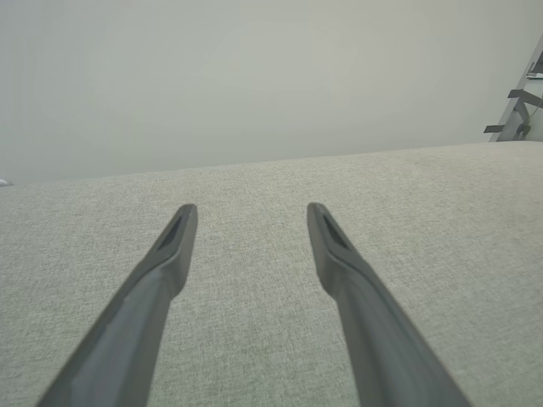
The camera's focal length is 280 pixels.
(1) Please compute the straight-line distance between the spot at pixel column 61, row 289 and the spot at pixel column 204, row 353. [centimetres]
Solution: 10.7 centimetres
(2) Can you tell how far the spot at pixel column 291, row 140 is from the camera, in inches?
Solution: 23.6 inches
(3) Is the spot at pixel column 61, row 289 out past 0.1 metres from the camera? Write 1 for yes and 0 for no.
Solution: 1
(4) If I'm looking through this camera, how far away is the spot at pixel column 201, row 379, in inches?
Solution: 5.4 inches
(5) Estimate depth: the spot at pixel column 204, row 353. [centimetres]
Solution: 14.6 centimetres
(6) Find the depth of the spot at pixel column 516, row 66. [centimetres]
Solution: 64.9 centimetres
